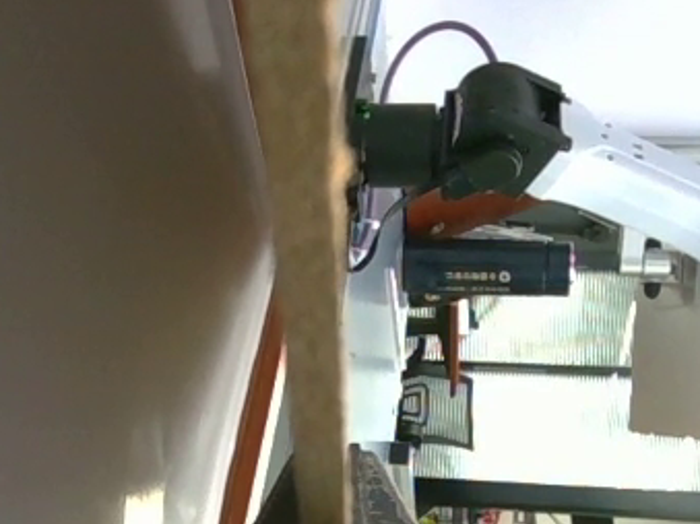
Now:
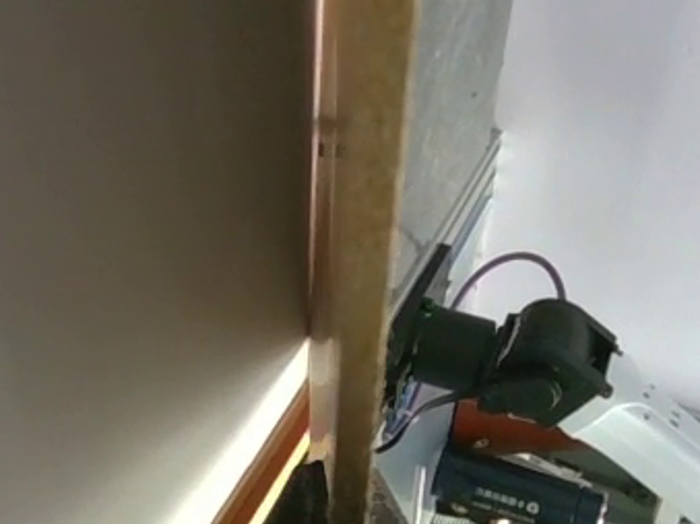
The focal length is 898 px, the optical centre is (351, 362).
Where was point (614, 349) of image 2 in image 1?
[561, 99]
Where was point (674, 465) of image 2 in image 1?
[647, 197]
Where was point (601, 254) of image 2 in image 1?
[514, 2]
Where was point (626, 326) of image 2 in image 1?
[555, 71]
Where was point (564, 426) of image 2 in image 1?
[532, 190]
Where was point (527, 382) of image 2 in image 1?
[486, 158]
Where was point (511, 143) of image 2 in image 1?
out of view
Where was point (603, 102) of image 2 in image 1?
out of view
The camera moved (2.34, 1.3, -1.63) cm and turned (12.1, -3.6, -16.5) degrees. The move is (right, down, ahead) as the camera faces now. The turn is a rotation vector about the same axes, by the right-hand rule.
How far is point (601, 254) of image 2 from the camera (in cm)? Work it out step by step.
In image 1: (514, 2)
Lens distortion: small
Corrected for the turn = (514, 2) rotated by (-12.1, 3.6, 16.5) degrees = (628, 267)
Disparity in x = 628 - 601 = 27 px
Pixels from centre = 628 - 351 = 277 px
Depth = (focal length × move right - pixels from centre × move ahead) / disparity = (898 × 2.34 - 277 × (-1.63)) / 27 = (2101.32 - (-451.51)) / 27 = 2552.83 / 27 = 94.5 cm
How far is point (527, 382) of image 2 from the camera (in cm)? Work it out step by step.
In image 1: (486, 158)
Lens distortion: small
Corrected for the turn = (486, 158) rotated by (-12.1, 3.6, 16.5) degrees = (566, 401)
Disparity in x = 566 - 527 = 39 px
Pixels from centre = 566 - 351 = 215 px
Depth = (focal length × move right - pixels from centre × move ahead) / disparity = (898 × 2.34 - 215 × (-1.63)) / 39 = (2101.32 - (-350.45)) / 39 = 2451.77 / 39 = 62.9 cm
